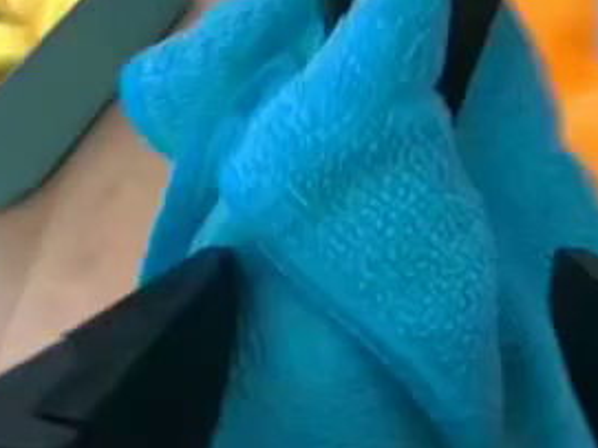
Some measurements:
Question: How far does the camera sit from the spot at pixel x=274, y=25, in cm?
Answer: The camera is 11.9 centimetres from the spot at pixel x=274, y=25.

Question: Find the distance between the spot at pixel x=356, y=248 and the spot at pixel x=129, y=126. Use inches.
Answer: It's about 15.8 inches.

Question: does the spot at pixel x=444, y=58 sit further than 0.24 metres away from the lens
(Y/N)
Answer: N

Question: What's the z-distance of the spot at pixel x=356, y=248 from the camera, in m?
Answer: Around 0.101 metres.

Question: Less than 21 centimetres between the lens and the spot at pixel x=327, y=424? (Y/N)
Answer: Y

